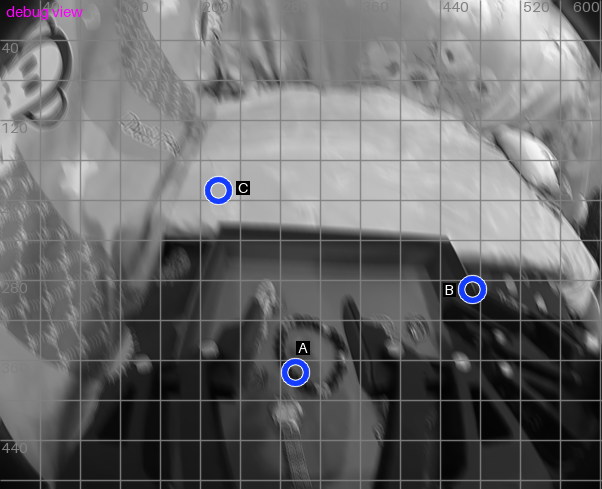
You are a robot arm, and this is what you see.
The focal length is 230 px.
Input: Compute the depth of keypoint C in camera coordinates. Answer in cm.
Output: 26.4 centimetres
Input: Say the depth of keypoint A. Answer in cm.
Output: 15.9 centimetres
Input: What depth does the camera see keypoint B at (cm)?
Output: 16.9 centimetres
